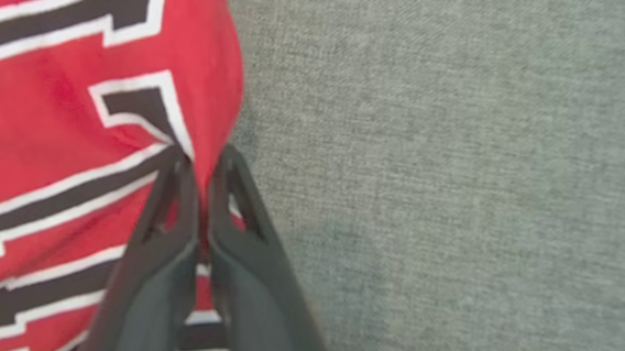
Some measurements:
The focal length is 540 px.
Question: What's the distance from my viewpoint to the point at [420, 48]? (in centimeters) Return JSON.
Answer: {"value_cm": 14.8}

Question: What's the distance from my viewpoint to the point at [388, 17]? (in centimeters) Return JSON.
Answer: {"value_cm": 14.7}

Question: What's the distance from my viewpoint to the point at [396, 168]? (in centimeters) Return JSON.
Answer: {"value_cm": 14.6}

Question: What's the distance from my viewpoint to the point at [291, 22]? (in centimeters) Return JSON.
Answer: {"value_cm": 14.4}

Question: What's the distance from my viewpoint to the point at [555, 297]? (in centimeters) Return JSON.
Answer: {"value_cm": 15.1}

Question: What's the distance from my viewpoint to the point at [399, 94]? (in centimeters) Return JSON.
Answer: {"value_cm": 14.7}

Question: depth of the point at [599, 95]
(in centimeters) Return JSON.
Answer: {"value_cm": 15.3}

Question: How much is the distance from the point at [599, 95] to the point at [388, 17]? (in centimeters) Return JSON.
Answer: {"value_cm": 5.5}

